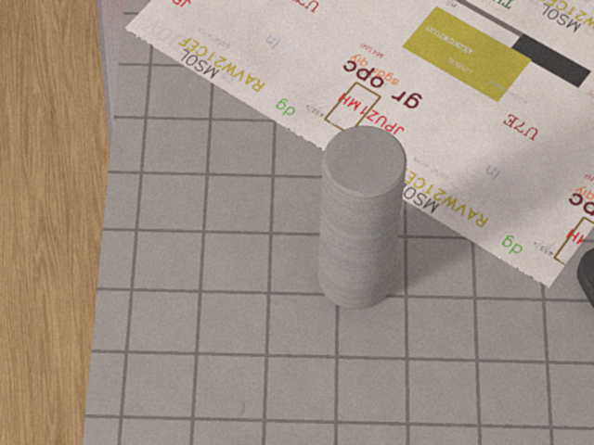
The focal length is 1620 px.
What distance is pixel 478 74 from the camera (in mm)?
676

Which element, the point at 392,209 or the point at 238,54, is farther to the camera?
the point at 238,54

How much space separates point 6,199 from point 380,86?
3.422 feet

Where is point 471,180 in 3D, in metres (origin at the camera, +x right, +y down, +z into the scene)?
(0.070, -0.017, 0.651)

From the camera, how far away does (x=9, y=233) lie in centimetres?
164.2

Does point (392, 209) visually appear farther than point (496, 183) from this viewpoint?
No

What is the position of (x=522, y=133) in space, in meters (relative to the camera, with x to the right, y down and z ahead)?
(0.092, -0.037, 0.662)

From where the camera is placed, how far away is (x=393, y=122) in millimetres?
664

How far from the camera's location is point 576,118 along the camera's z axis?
2.185 feet

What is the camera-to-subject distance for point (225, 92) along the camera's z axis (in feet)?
2.20

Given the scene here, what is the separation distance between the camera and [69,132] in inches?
67.04

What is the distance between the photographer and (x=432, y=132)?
0.66m

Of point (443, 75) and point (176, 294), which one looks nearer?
point (176, 294)

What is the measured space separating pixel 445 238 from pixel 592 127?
82 mm

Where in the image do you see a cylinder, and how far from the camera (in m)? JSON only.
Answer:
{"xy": [360, 215], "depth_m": 0.558}

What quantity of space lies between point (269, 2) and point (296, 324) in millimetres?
154

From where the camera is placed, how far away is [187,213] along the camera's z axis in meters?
0.64
